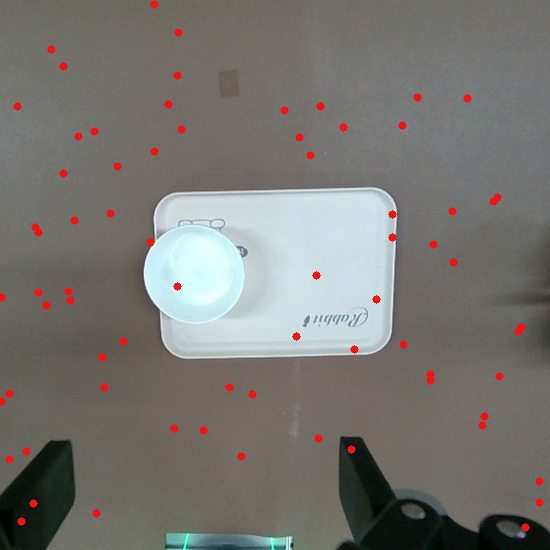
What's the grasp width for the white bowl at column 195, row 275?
Roughly 12.0 centimeters

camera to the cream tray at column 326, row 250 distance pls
Roughly 58.2 centimeters

